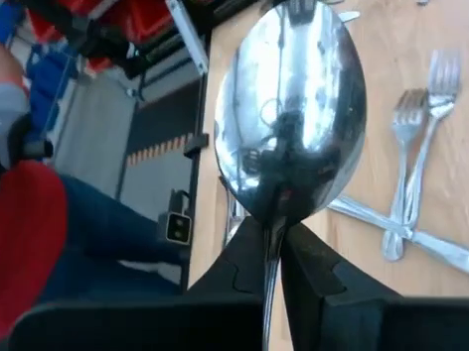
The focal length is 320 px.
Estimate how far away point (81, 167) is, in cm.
281.3
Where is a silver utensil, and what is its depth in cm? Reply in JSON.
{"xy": [291, 97], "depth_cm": 7.4}
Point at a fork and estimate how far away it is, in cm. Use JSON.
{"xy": [443, 79], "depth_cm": 34.1}
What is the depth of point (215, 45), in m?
0.637
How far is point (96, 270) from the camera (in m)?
0.791
